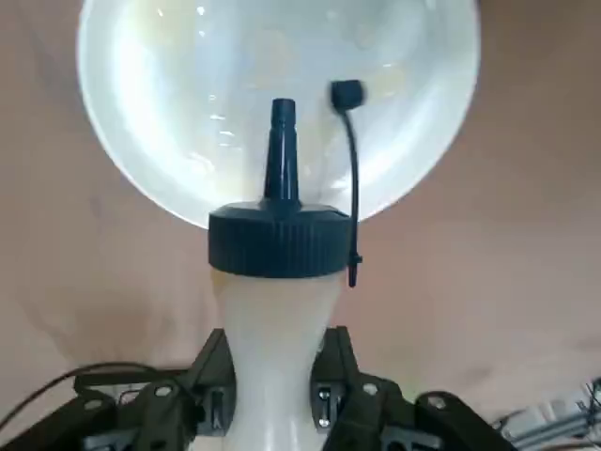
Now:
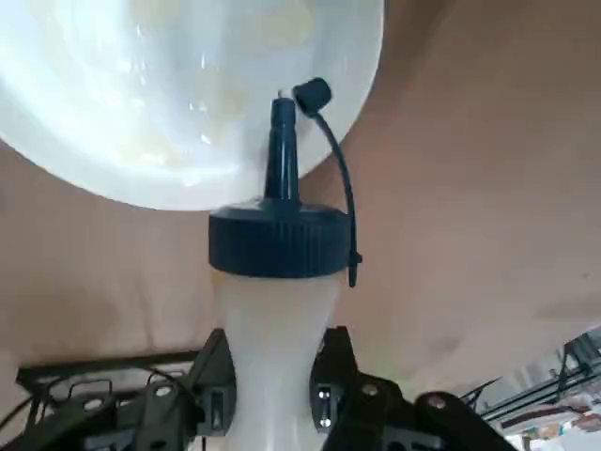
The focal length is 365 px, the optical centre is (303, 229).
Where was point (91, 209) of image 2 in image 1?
[173, 229]
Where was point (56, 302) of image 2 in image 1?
[122, 312]
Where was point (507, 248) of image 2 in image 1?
[554, 279]
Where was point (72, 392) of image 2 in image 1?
[118, 398]
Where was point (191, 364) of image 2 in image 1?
hidden
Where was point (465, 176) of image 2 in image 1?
[522, 210]
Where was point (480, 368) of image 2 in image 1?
[510, 397]
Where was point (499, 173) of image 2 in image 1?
[555, 208]
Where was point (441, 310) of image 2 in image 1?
[480, 336]
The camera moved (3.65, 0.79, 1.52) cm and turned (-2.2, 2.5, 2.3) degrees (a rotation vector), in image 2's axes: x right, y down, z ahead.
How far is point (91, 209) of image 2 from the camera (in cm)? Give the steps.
Same point in image 1: (173, 229)
Lens distortion: small
With the camera's turn undone = (173, 229) rotated by (2.2, -2.5, -2.3) degrees = (155, 220)
Disparity in x = 155 − 91 = 64 px
Pixels from centre = 155 − 303 = -148 px
Depth = (focal length × move right − pixels from centre × move ahead) ÷ disparity = (365 × 3.65 − (-148) × 1.52) ÷ 64 = (1332.25 − (-224.96)) ÷ 64 = 1557.21 ÷ 64 = 24.3 cm
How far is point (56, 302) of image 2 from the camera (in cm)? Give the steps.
Same point in image 1: (122, 312)
Lens distortion: small
With the camera's turn undone = (122, 312) rotated by (2.2, -2.5, -2.3) degrees = (107, 307)
Disparity in x = 107 − 56 = 51 px
Pixels from centre = 107 − 303 = -196 px
Depth = (focal length × move right − pixels from centre × move ahead) ÷ disparity = (365 × 3.65 − (-196) × 1.52) ÷ 51 = (1332.25 − (-297.92)) ÷ 51 = 1630.17 ÷ 51 = 32.0 cm
